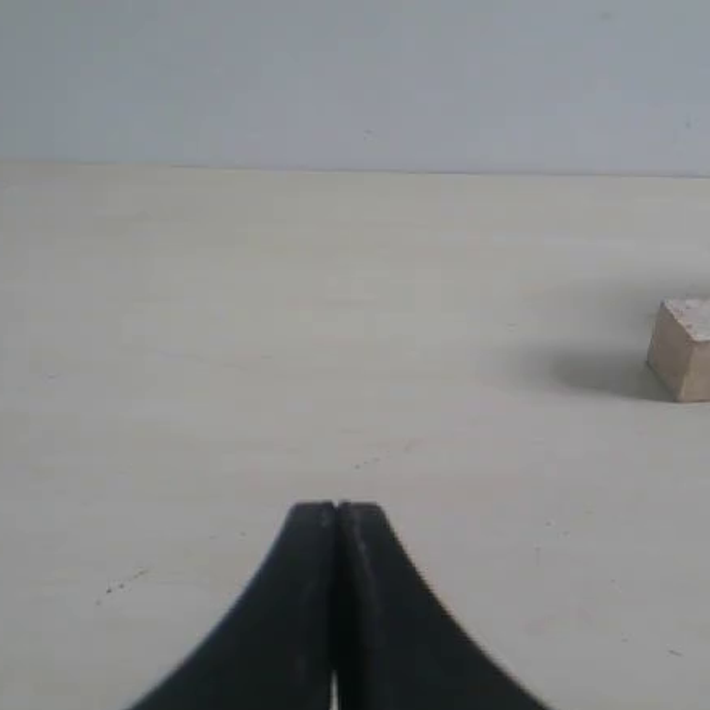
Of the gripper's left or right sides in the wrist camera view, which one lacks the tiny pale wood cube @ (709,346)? left
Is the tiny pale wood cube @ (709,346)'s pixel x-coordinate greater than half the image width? yes
